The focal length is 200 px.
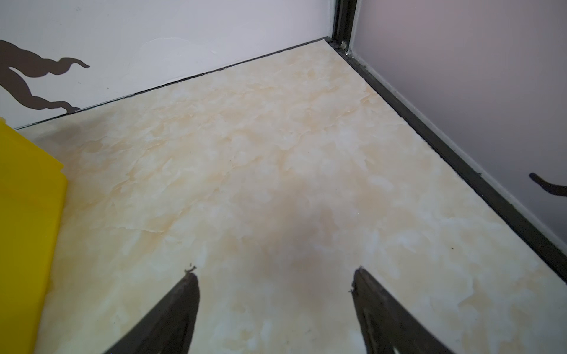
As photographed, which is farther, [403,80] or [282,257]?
[403,80]

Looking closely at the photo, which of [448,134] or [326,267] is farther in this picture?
[448,134]

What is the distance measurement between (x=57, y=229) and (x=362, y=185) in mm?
347

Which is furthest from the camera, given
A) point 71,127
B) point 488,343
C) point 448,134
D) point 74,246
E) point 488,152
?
point 71,127

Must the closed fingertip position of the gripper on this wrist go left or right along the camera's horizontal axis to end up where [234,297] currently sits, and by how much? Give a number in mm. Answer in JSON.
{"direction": "left", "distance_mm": 35}

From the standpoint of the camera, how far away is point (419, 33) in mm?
288

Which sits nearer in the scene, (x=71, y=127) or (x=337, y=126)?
(x=337, y=126)

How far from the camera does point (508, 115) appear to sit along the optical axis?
0.723 feet

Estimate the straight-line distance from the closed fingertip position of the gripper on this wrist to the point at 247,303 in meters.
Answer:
0.097

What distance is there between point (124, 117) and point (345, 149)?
0.353 meters

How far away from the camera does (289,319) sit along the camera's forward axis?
0.160 metres

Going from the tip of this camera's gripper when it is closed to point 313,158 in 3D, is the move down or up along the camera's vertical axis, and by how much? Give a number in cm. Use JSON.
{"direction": "up", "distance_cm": 6.1}

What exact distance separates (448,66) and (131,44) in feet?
1.643

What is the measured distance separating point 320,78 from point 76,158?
0.388 meters

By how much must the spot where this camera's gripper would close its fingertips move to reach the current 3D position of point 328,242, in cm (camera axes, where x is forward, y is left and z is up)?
(9.4, -5.2, -1.5)

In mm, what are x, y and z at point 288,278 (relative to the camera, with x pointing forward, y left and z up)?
(176, -12, -91)

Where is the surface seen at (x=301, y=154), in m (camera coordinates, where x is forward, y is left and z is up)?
(0.248, -0.033, 0.016)

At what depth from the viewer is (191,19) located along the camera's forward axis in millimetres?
357

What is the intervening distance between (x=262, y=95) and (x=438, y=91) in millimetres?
258

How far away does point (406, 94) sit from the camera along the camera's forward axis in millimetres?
339

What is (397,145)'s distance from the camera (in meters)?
0.238

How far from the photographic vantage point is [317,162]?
0.239m

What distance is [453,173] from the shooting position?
211 millimetres

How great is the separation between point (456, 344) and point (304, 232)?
0.420ft

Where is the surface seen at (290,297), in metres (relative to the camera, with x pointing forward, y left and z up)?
(0.168, -0.013, -0.102)

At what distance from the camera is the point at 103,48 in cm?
34.8

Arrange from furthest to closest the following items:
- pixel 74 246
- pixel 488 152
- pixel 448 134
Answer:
pixel 448 134 → pixel 488 152 → pixel 74 246
